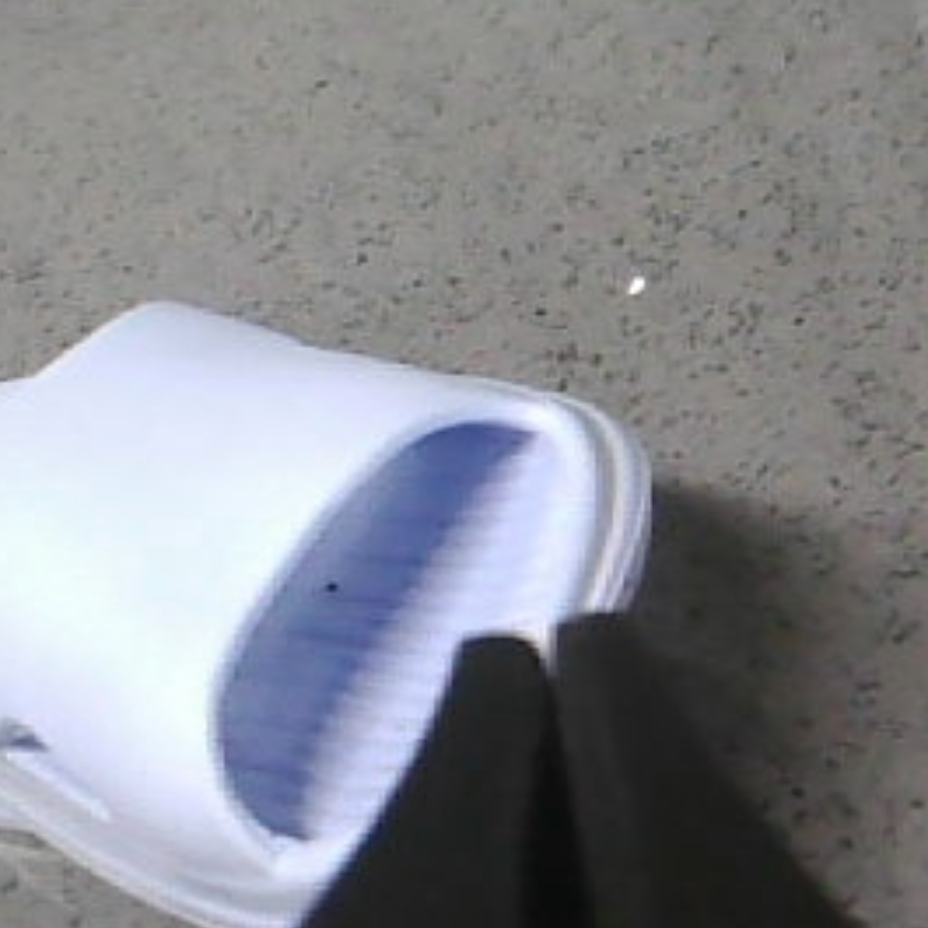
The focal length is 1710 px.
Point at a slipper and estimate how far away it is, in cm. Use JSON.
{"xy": [138, 600], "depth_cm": 25.8}
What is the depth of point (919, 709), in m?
0.296
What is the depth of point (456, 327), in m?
0.411
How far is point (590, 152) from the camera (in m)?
0.435
